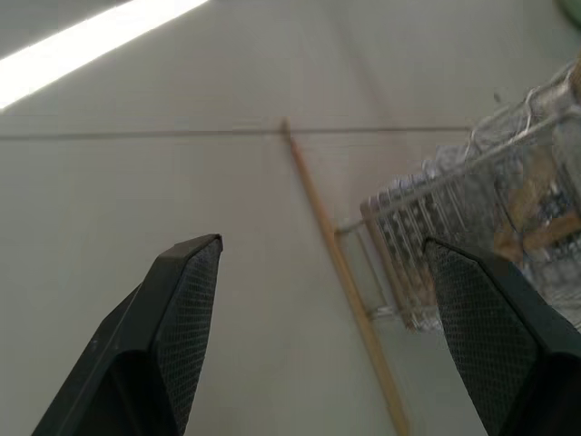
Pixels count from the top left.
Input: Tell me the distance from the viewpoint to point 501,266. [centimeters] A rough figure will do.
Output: It's 7 cm away.
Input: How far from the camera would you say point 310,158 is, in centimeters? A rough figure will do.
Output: It's roughly 23 cm from the lens.
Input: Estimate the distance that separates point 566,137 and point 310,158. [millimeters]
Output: I get 147 mm.
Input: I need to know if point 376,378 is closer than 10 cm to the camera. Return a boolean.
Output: False
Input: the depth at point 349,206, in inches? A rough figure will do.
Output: 9 in.
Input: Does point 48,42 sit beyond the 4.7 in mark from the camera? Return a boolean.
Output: True
